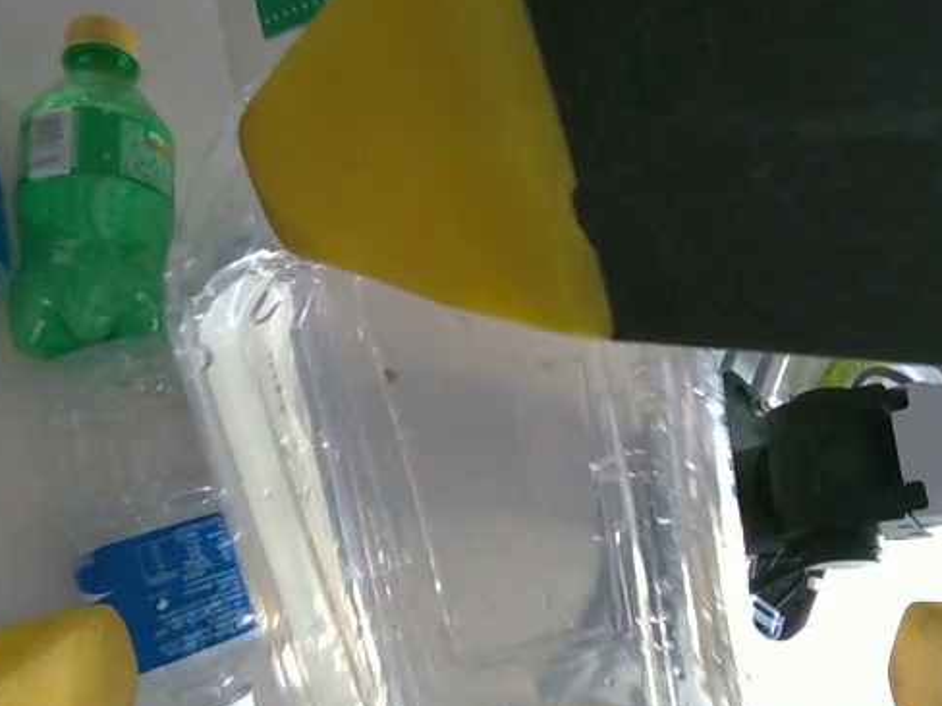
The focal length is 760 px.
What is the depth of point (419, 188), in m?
0.063
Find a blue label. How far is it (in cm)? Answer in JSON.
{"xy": [172, 579], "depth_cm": 26.5}
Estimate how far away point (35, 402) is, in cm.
31.5
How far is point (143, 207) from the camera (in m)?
0.311
